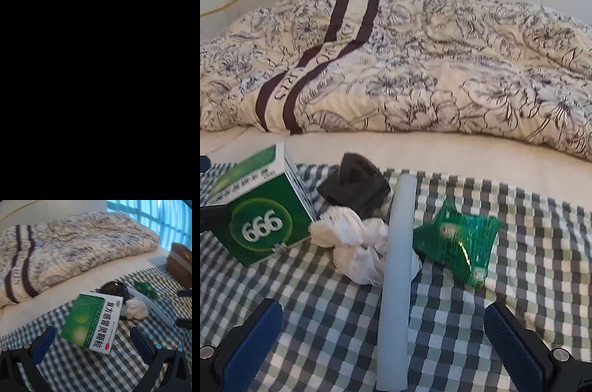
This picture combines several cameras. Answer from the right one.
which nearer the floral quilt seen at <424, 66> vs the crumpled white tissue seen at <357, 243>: The crumpled white tissue.
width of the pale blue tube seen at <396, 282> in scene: 1.9cm.
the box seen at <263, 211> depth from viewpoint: 19.1cm.
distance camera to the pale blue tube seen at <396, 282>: 17.2cm.
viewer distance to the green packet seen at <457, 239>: 18.3cm.
